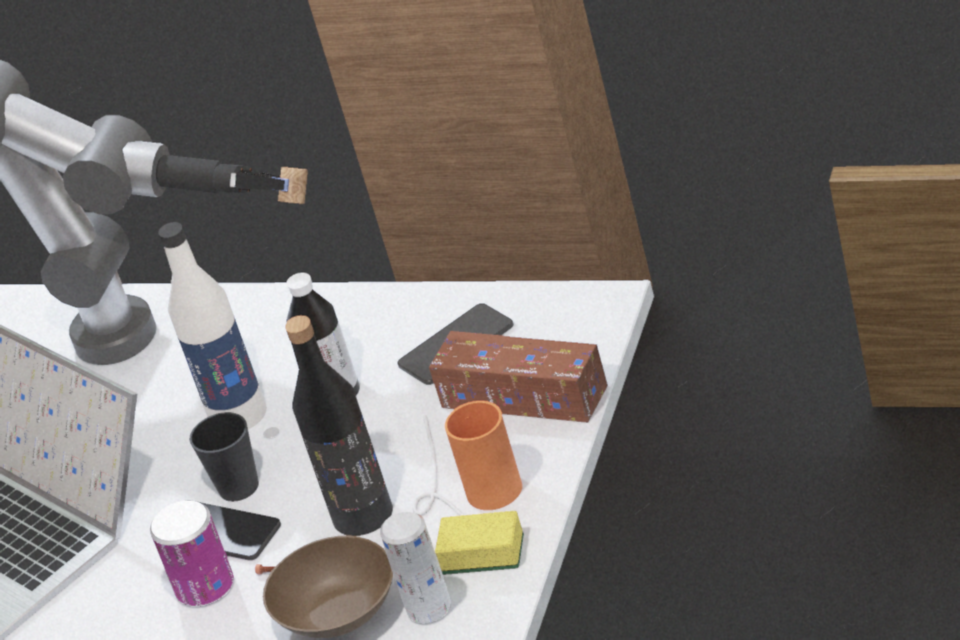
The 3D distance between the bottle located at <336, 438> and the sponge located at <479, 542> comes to 0.21 m.
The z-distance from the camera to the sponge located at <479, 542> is 3.41 m.
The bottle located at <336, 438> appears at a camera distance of 3.44 m.
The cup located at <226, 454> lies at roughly 3.57 m from the camera.
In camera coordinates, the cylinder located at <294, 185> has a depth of 3.66 m.
